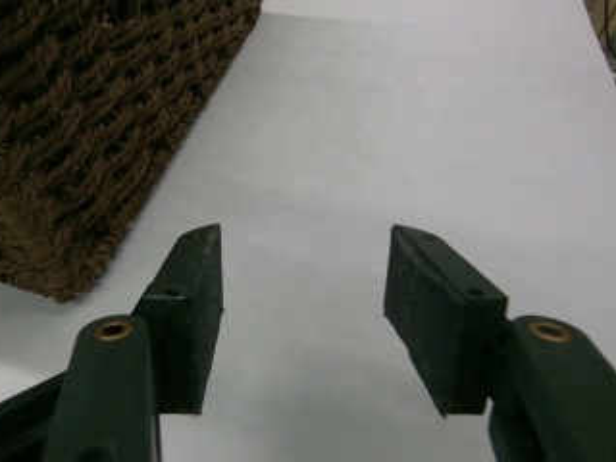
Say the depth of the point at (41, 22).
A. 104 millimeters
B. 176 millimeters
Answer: A. 104 millimeters
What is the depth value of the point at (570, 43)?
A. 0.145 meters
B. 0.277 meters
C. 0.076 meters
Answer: B. 0.277 meters
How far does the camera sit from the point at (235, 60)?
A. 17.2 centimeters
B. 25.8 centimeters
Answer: B. 25.8 centimeters
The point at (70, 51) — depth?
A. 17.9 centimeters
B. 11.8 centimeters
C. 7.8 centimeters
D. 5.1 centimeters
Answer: B. 11.8 centimeters
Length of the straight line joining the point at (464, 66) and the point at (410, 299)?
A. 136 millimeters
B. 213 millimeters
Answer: B. 213 millimeters
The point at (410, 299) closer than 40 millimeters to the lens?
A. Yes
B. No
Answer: B. No
